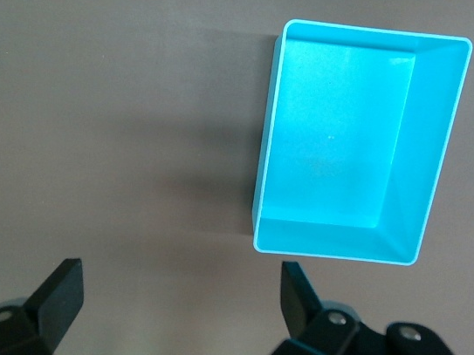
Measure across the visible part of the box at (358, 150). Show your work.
Physical size ≈ 32.0 cm
Opposite edges: (344, 258), (375, 29)
Size in pixels = √((375 - 344)² + (258 - 29)²) = 231 px
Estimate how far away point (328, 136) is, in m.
0.55
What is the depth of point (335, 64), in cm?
52.6
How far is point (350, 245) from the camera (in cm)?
51.8
